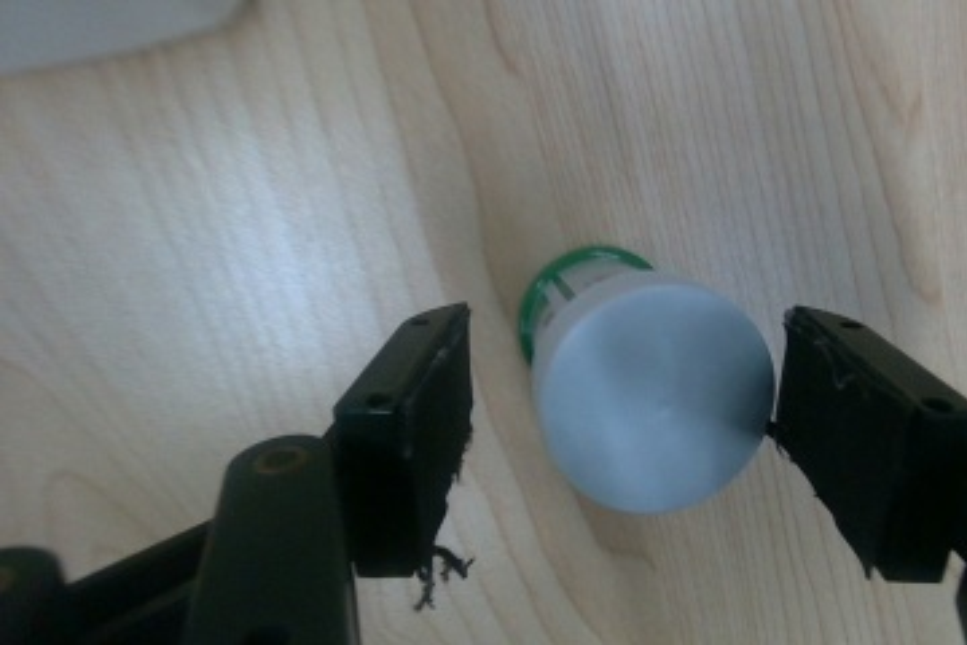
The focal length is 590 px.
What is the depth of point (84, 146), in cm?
12.2
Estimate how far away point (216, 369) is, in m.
0.138
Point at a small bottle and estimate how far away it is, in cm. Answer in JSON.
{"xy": [646, 353], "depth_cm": 9.4}
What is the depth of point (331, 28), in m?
0.124
